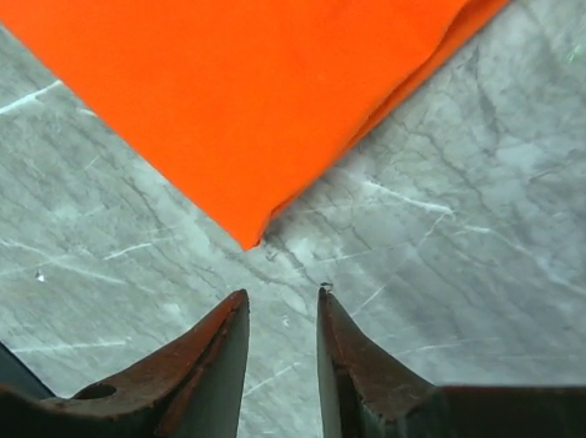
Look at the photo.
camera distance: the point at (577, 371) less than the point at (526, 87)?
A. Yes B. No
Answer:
B
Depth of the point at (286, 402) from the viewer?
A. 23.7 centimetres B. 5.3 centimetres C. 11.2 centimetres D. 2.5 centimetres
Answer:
A
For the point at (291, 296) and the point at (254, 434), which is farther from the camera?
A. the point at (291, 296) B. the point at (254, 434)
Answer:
B
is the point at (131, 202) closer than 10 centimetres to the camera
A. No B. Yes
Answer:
A
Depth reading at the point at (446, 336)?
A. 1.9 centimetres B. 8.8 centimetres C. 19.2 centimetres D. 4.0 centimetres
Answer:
C
